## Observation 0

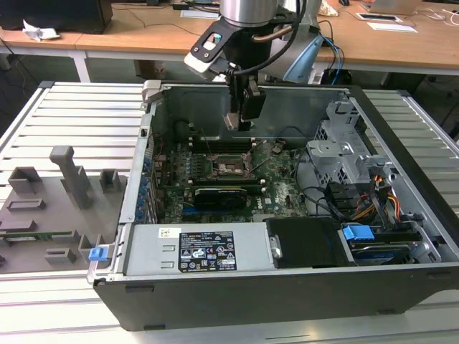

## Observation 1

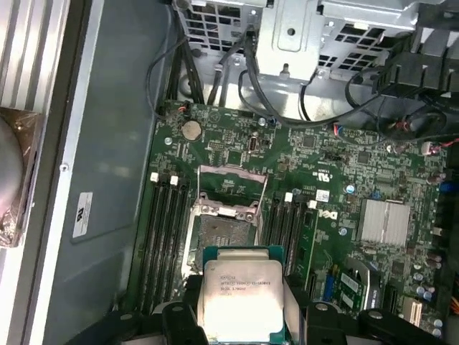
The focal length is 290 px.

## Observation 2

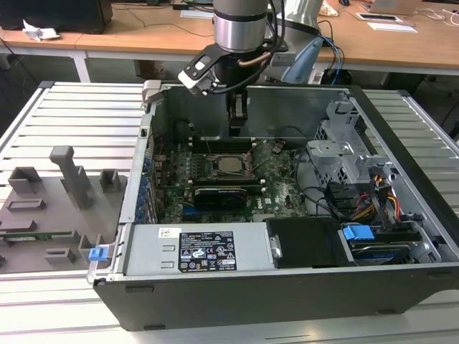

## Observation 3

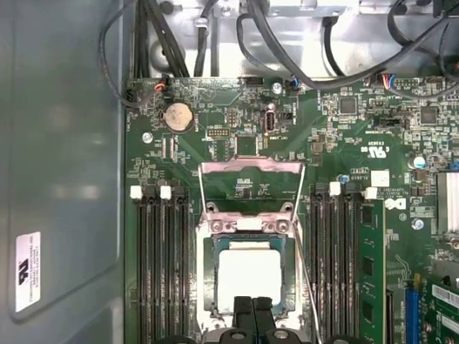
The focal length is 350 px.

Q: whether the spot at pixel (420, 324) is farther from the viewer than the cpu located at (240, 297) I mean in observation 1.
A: yes
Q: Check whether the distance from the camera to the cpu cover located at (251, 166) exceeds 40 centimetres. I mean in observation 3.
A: no
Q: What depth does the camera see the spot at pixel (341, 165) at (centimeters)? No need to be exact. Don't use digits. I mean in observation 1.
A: twenty-nine centimetres
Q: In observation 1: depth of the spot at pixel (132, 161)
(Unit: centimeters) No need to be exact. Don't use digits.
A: twenty-six centimetres
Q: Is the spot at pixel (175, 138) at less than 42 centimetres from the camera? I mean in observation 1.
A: yes
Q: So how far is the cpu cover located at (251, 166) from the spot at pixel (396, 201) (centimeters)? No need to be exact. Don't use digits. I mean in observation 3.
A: eleven centimetres
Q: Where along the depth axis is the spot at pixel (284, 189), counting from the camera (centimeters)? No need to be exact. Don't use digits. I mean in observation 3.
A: twenty-five centimetres
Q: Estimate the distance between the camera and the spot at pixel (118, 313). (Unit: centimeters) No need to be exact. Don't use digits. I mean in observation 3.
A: twenty-four centimetres
